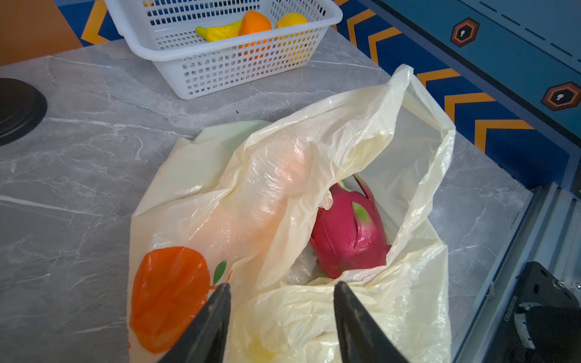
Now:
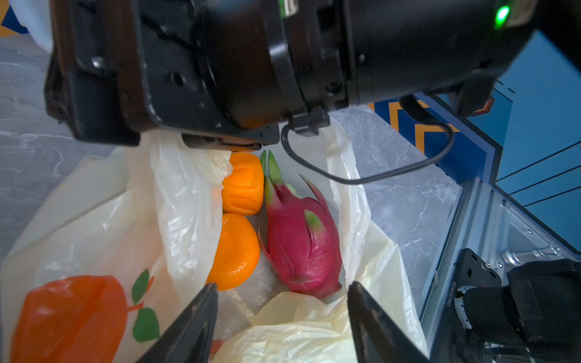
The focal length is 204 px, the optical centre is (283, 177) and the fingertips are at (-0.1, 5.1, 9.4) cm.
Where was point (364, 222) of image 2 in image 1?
[416, 218]
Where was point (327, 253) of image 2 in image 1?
[373, 246]
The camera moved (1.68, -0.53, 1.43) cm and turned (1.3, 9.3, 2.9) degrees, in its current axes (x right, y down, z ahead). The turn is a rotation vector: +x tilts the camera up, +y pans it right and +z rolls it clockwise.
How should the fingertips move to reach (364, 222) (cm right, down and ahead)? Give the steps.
Match in image 1: (416, 218)
Lens distortion: small
Corrected for the turn = (416, 218) rotated by (-1.3, -9.3, -2.9) degrees = (375, 214)
Disparity in x = 375 − 364 = 11 px
Pixels from centre = 375 − 283 = 92 px
Depth = (focal length × move right − pixels from centre × move ahead) / disparity = (204 × 1.68 − 92 × 1.43) / 11 = (342.72 − 131.56) / 11 = 211.16 / 11 = 19.2 cm
Right of the camera ≈ 7.6 cm
Down from the camera ≈ 3.9 cm
From the fingertips = (right, down, depth) − fingertips = (7.6, 3.9, 19.2) − (-0.1, 5.1, 9.4) = (7.7, -1.2, 9.8) cm
Between the fingers? no
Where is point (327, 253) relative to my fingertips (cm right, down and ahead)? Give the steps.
Match in image 1: (373, 246)
Lens distortion: small
Corrected for the turn = (373, 246) rotated by (-1.3, -9.3, -2.9) degrees = (340, 244)
Disparity in x = 340 − 327 = 13 px
Pixels from centre = 340 − 283 = 57 px
Depth = (focal length × move right − pixels from centre × move ahead) / disparity = (204 × 1.68 − 57 × 1.43) / 13 = (342.72 − 81.51) / 13 = 261.21 / 13 = 20.1 cm
Right of the camera ≈ 4.4 cm
Down from the camera ≈ 7.0 cm
From the fingertips = (right, down, depth) − fingertips = (4.4, 7.0, 20.1) − (-0.1, 5.1, 9.4) = (4.5, 1.9, 10.7) cm
Between the fingers? no
